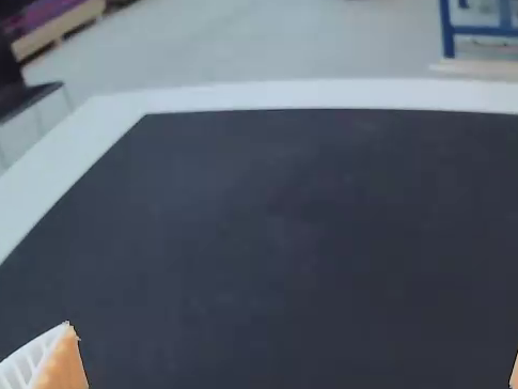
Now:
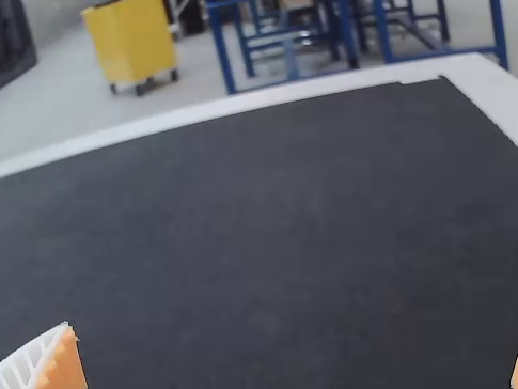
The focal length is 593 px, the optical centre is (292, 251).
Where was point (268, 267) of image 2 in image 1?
[507, 328]
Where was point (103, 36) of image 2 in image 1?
out of view
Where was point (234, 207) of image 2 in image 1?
[481, 241]
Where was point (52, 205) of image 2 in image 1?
[291, 168]
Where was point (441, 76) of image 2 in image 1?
out of view
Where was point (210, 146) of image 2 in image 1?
[457, 147]
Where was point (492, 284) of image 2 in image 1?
out of view
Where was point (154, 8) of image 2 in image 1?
out of view
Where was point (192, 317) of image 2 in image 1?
[436, 365]
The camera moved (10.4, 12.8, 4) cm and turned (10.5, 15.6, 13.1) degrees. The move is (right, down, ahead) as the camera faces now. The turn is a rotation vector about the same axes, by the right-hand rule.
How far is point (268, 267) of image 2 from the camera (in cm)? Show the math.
Same point in image 1: (507, 328)
Lens distortion: too large to triangulate
Depth ≈ 51.4 cm
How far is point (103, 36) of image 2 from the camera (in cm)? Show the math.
Same point in image 1: out of view, so can't triangulate
Depth ≈ 441.4 cm
